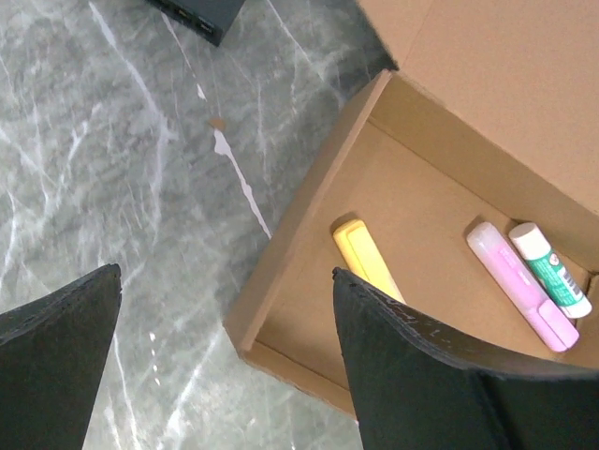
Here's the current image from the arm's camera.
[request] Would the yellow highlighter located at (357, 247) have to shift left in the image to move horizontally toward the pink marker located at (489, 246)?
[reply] no
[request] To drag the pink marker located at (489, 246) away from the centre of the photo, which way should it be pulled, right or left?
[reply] right
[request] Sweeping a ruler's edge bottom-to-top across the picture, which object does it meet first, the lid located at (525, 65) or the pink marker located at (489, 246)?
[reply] the pink marker
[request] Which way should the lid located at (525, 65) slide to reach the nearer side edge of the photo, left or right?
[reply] right
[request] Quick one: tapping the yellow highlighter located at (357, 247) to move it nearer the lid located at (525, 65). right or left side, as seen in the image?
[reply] left
